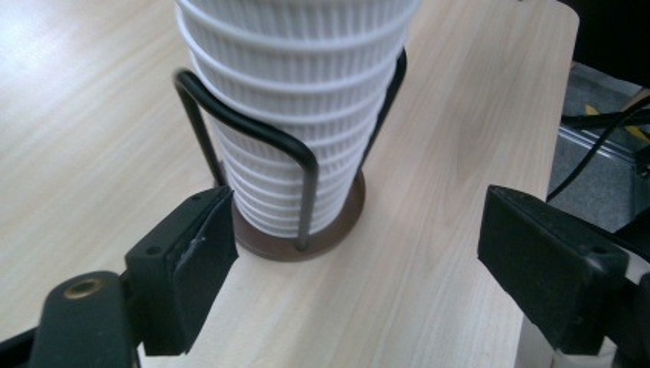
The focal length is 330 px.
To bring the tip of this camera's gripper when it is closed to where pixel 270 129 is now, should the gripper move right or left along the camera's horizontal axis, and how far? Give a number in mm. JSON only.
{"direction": "left", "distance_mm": 29}

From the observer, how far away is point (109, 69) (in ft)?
0.901

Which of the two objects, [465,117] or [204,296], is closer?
[204,296]

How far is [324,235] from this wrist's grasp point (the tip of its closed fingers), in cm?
11.1

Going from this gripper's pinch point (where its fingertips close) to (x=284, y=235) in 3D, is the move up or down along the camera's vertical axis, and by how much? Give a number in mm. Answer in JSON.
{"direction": "down", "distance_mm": 25}

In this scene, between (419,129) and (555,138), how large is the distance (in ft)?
0.448

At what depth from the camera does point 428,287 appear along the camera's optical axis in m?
0.228

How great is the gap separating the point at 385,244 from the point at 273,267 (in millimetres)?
80

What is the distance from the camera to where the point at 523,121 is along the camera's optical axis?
1.036 ft

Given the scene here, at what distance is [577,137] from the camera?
1203mm

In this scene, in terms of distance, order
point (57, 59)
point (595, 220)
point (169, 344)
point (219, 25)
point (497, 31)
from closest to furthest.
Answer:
point (169, 344)
point (219, 25)
point (57, 59)
point (497, 31)
point (595, 220)

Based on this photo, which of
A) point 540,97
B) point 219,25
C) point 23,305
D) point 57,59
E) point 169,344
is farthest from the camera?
point 540,97

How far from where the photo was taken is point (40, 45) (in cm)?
27.5

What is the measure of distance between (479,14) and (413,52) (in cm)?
12.2

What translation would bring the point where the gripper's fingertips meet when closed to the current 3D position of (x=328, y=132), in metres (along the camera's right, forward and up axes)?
(-0.008, 0.010, 0.027)

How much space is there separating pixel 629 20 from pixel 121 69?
1.385 m

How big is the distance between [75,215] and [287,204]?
0.152 meters

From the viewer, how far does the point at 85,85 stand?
264 mm

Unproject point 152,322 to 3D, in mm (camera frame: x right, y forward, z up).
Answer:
(-35, 68, -28)

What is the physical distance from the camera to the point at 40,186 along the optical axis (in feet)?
0.728

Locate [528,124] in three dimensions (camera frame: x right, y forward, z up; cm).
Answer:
(19.3, 31.5, 5.7)

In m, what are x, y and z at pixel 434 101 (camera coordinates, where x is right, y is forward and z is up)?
(0.102, 0.311, 0.077)

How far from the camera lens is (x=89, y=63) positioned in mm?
274

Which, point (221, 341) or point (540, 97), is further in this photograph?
point (540, 97)

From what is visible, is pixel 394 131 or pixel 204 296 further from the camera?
pixel 394 131

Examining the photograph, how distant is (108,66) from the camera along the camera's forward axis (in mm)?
275

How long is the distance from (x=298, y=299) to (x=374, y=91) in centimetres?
14.7
